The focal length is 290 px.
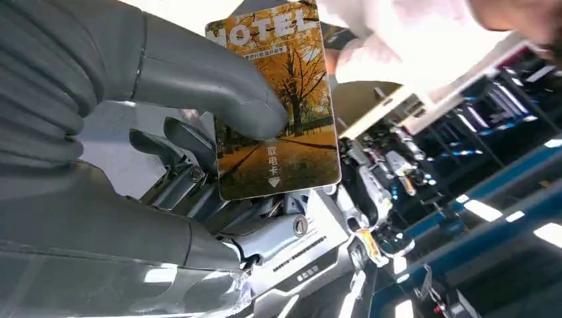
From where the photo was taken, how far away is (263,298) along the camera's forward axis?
26.553 feet

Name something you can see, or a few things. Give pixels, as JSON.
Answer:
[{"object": "card", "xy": [282, 99]}]
